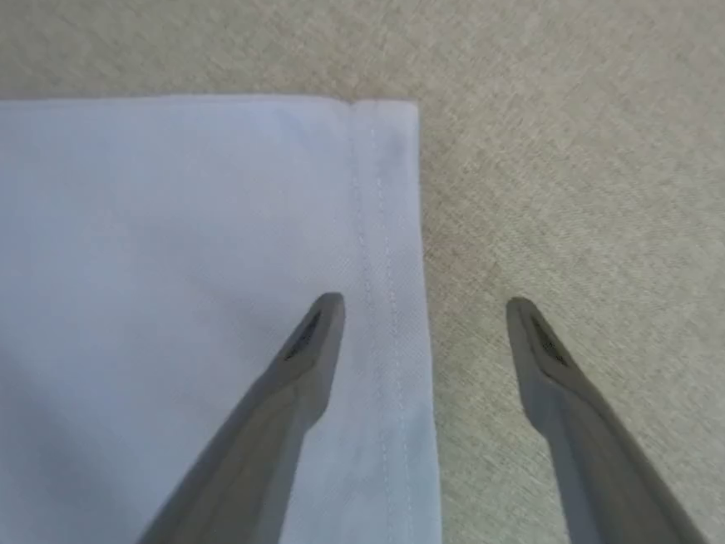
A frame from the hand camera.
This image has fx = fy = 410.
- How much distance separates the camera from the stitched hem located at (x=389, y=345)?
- Approx. 12.2 cm.
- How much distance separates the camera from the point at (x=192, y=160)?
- Approx. 11.5 cm.
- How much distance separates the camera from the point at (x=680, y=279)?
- Approx. 12.9 cm.
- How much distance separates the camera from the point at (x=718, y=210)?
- Approx. 12.9 cm.
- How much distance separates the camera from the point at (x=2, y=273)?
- Approx. 11.3 cm.
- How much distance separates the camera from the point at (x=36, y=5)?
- Approx. 11.0 cm.
